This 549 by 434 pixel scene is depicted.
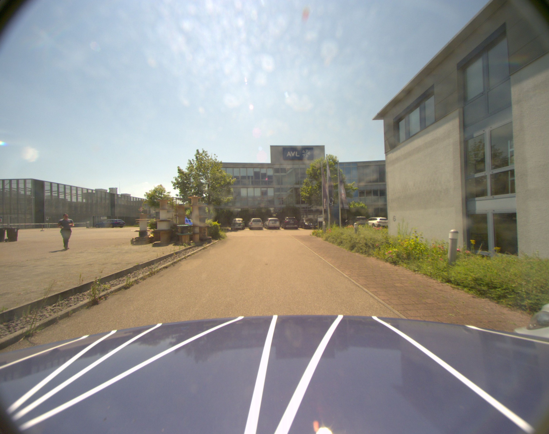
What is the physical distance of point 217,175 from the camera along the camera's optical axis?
75.7ft

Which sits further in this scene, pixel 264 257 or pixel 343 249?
pixel 343 249

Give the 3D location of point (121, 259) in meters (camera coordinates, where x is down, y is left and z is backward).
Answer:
(1.63, 6.24, -7.80)

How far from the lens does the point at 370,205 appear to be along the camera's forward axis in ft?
117

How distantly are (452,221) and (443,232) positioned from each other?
27.9 inches

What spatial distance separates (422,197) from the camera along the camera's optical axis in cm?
1081

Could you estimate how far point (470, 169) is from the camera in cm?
853

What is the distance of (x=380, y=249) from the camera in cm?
745

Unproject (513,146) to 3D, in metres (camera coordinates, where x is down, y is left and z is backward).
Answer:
(-2.45, -8.09, -6.54)

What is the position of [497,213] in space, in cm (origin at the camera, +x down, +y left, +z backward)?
(-19, -836, -727)

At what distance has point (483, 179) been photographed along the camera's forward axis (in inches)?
333

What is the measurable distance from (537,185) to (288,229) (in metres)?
21.5

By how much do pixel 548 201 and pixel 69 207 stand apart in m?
62.7

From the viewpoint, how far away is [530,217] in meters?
6.19

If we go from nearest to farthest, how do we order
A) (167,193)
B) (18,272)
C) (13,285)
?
(13,285), (18,272), (167,193)

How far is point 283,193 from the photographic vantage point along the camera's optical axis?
35.5 meters

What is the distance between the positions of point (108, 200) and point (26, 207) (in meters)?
16.5

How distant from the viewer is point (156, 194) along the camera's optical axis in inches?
1179

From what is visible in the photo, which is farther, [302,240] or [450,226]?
[302,240]

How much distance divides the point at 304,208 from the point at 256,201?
9468 millimetres

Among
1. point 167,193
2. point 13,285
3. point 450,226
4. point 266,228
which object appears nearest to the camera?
point 13,285

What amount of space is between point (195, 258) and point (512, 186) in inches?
496

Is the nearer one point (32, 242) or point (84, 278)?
point (84, 278)
